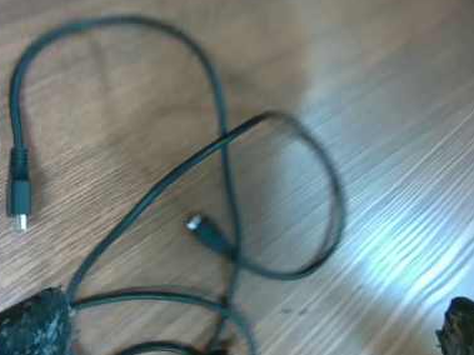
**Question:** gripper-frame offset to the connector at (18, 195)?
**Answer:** 14.5cm left, then 4.8cm down, then 13.8cm forward.

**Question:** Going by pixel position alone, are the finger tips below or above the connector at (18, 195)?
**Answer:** Below.

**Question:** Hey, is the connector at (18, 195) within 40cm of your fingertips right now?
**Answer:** Yes.

